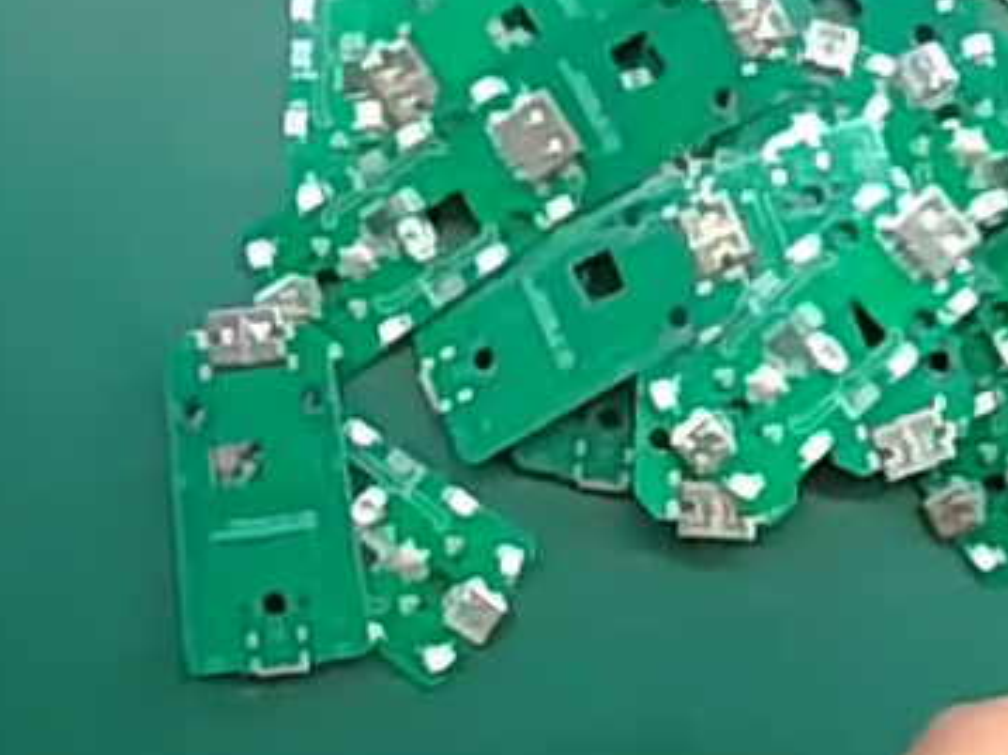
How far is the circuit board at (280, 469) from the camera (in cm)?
33.2
